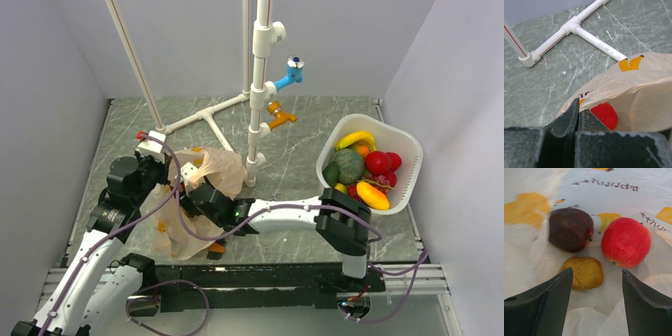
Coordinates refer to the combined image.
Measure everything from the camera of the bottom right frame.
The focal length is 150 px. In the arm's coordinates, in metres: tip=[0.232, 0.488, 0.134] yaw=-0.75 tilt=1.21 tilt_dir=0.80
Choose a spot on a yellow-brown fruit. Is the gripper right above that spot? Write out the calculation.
Yellow-brown fruit: at (586, 272)
Where the gripper would land: (596, 283)
Error right in the image ≈ -0.016 m
Error up in the image ≈ 0.015 m
Image right, in the arm's axes = (cos(yaw), sin(yaw)) = (cos(-0.75), sin(-0.75)) = (0.732, -0.682)
Image up, in the arm's axes = (-sin(yaw), cos(yaw)) = (0.682, 0.732)
Move = error right · image right + error up · image up = -0.016 · (0.732, -0.682) + 0.015 · (0.682, 0.732) = (-0.001, 0.022) m
Goal = tip + move = (0.232, 0.488) + (-0.001, 0.022) = (0.231, 0.510) m
Distance to move = √((-0.001)² + 0.022²) = 0.022 m
Lined up (within 0.02 m)? 0.022 ≥ 0.02, so no
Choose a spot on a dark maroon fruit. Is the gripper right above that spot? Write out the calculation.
Dark maroon fruit: at (570, 235)
Where the gripper would land: (596, 283)
Error right in the image ≈ -0.039 m
Error up in the image ≈ 0.064 m
Image right, in the arm's axes = (cos(yaw), sin(yaw)) = (cos(-0.75), sin(-0.75)) = (0.732, -0.682)
Image up, in the arm's axes = (-sin(yaw), cos(yaw)) = (0.682, 0.732)
Move = error right · image right + error up · image up = -0.039 · (0.732, -0.682) + 0.064 · (0.682, 0.732) = (0.015, 0.073) m
Goal = tip + move = (0.232, 0.488) + (0.015, 0.073) = (0.247, 0.561) m
Distance to move = √(0.015² + 0.073²) = 0.075 m
Lined up (within 0.02 m)? 0.075 ≥ 0.02, so no
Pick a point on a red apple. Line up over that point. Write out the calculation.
Red apple: at (626, 242)
Where the gripper would land: (596, 283)
Error right in the image ≈ 0.042 m
Error up in the image ≈ 0.053 m
Image right, in the arm's axes = (cos(yaw), sin(yaw)) = (cos(-0.75), sin(-0.75)) = (0.732, -0.682)
Image up, in the arm's axes = (-sin(yaw), cos(yaw)) = (0.682, 0.732)
Move = error right · image right + error up · image up = 0.042 · (0.732, -0.682) + 0.053 · (0.682, 0.732) = (0.067, 0.010) m
Goal = tip + move = (0.232, 0.488) + (0.067, 0.010) = (0.299, 0.498) m
Distance to move = √(0.067² + 0.010²) = 0.068 m
Lined up before the move (within 0.02 m)? 0.068 ≥ 0.02, so no
